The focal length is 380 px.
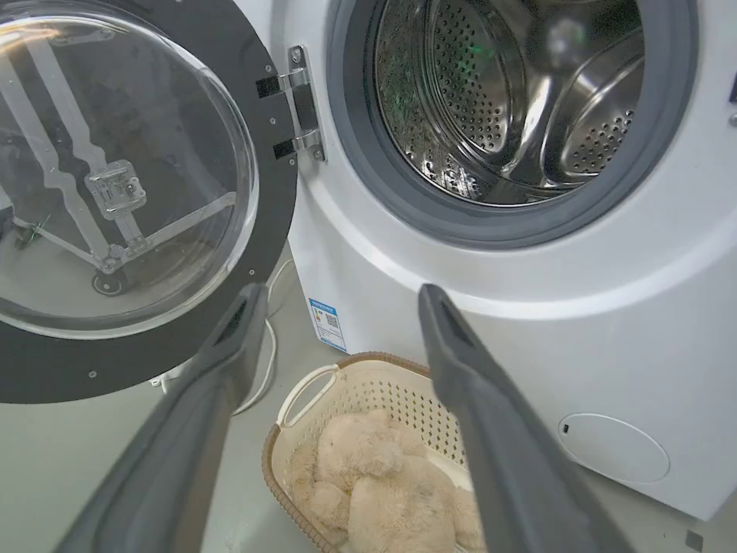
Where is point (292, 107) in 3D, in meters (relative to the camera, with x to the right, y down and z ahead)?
(-0.097, -0.214, 0.469)

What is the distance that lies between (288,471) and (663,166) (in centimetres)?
49.9

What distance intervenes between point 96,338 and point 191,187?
19.7 centimetres

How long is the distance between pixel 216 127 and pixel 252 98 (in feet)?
0.18

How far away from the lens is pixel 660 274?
13.46 inches

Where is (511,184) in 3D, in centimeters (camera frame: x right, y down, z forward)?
(27.7, -17.9, 76.0)

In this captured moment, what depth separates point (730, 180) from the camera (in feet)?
0.94

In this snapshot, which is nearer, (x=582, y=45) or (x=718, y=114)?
(x=718, y=114)

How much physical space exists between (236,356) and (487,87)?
737mm

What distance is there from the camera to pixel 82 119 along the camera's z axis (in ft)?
1.07

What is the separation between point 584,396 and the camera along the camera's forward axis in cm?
44.7

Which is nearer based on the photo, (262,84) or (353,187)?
(262,84)

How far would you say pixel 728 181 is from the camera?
28.6cm

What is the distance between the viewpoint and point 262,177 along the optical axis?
472 millimetres

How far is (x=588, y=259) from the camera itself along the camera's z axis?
379 millimetres

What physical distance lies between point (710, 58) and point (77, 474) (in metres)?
0.98

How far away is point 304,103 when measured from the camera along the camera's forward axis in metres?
0.47

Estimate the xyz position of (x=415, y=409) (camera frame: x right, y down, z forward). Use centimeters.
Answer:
(6.8, 19.3, 55.9)

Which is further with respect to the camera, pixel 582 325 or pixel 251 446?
pixel 251 446

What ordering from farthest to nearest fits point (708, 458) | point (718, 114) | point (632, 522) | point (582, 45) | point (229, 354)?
point (582, 45)
point (632, 522)
point (708, 458)
point (718, 114)
point (229, 354)

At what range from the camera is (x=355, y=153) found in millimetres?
480

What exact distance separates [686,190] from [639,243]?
0.182ft

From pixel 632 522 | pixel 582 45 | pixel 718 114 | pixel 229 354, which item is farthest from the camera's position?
pixel 582 45
